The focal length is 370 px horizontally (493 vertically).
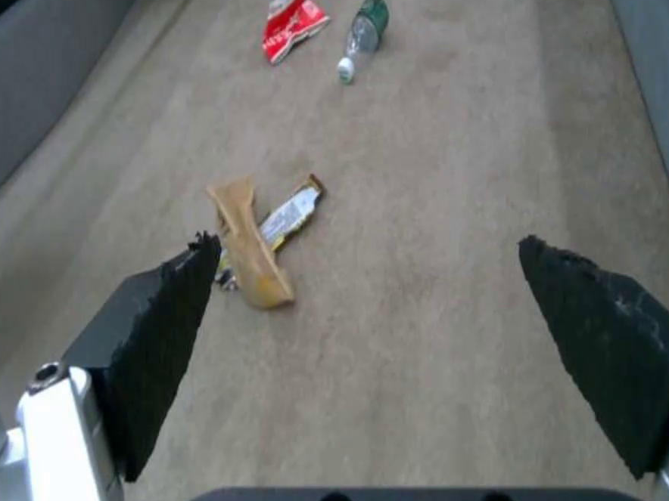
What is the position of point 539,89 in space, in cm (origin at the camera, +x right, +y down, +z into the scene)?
(32.5, -19.3, 57.6)

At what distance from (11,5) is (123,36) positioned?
0.976ft

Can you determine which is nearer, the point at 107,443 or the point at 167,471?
the point at 107,443

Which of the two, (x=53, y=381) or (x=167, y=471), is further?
(x=167, y=471)

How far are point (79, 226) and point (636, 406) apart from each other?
2.721ft

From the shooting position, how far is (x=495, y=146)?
53.9 cm

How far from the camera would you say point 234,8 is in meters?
1.045

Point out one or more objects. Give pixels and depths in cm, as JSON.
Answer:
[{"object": "shiny snack wrapper", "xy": [287, 215], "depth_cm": 55.2}, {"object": "red-and-white packet", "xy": [294, 26], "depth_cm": 84.6}, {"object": "crumpled tan paper", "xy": [247, 245], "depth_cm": 48.0}, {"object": "small bottle", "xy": [364, 36], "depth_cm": 70.8}]

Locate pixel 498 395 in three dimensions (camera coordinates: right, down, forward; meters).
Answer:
(0.167, 0.111, 0.371)

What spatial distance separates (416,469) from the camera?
1.169 feet

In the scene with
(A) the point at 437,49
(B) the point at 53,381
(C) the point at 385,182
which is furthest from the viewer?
(A) the point at 437,49

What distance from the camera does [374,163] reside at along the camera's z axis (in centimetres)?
58.5

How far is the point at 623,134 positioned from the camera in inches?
19.37

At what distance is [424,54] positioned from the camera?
27.63 inches

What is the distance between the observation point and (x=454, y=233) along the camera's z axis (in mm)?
482

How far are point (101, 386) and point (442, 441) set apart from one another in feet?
1.154

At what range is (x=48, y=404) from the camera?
0.210 feet

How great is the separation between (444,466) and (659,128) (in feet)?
1.394
